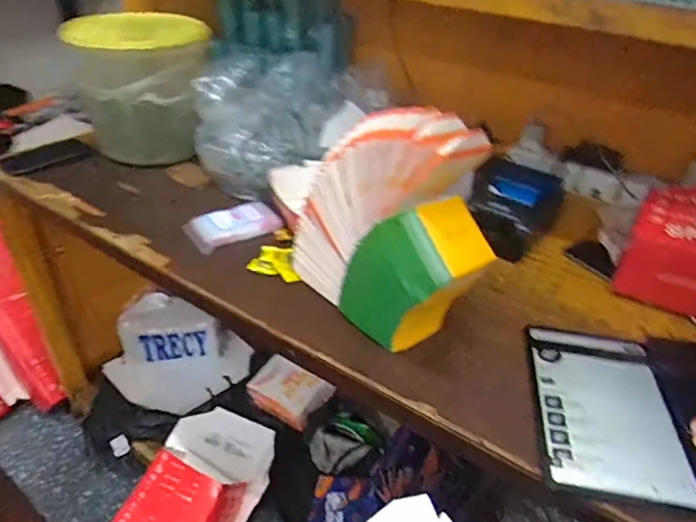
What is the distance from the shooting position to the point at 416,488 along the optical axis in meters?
0.920

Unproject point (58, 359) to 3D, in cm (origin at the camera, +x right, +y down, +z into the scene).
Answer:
(-76.5, 26.0, 136.9)

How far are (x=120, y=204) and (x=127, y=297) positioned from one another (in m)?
0.402

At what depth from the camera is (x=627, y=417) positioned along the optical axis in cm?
57.2

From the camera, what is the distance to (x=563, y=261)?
83.5 centimetres

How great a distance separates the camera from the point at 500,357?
2.142 ft

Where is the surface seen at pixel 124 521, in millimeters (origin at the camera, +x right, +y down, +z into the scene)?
(-452, 528, 1042)

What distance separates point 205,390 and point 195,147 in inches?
27.75

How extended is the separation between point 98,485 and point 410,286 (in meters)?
1.205

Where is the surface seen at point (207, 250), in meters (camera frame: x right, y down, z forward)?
(-0.226, -0.017, 0.825)

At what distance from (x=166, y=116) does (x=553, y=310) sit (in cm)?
79.9

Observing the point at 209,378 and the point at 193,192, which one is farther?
the point at 209,378

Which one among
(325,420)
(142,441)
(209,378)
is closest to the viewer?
(325,420)

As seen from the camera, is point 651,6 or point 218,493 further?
point 218,493

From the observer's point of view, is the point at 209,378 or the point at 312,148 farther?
the point at 209,378

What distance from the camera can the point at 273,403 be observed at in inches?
48.73

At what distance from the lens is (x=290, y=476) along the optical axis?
3.785 ft

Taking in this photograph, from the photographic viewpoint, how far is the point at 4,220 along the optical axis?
3.780 feet

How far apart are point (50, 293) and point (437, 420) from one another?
3.456ft

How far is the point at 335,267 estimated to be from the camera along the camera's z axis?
697 mm

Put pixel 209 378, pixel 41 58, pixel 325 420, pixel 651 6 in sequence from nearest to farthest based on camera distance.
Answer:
pixel 651 6, pixel 325 420, pixel 209 378, pixel 41 58

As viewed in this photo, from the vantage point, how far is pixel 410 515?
49.2cm

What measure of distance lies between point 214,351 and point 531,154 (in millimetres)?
994
